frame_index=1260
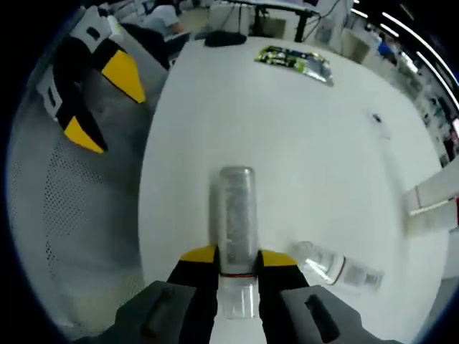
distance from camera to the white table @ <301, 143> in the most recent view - 6.2 inches
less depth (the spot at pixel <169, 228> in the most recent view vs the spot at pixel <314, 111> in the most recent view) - the spot at pixel <169, 228> in the most recent view
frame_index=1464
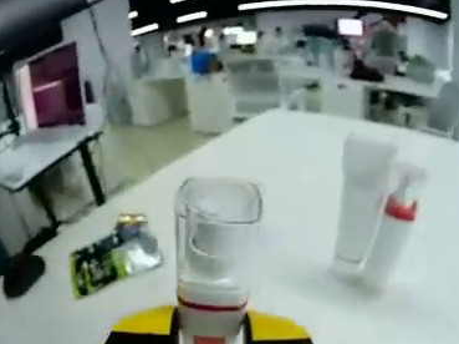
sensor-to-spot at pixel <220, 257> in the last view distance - 3.3 inches
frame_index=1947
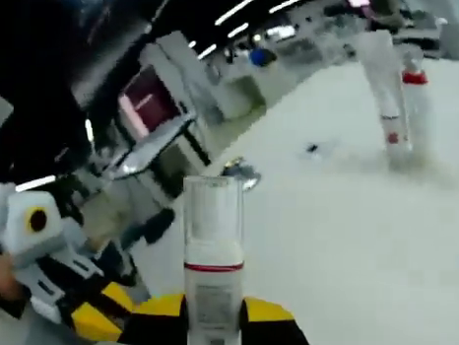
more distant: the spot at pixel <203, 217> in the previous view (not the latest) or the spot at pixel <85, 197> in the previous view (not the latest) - the spot at pixel <85, 197> in the previous view (not the latest)
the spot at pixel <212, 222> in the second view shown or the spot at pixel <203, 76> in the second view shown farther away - the spot at pixel <203, 76> in the second view shown
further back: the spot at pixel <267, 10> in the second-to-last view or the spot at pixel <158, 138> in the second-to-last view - the spot at pixel <267, 10> in the second-to-last view
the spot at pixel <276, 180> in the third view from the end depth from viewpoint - 5.6 inches
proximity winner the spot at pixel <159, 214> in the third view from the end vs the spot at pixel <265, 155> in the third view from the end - the spot at pixel <159, 214> in the third view from the end
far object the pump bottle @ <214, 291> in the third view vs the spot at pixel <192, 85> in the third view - the spot at pixel <192, 85> in the third view
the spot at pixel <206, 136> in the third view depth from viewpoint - 88.6 inches
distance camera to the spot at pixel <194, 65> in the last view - 158.3 inches
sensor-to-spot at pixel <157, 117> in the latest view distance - 28.9 inches
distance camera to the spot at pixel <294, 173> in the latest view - 14.1 inches
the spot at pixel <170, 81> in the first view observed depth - 7.6 inches
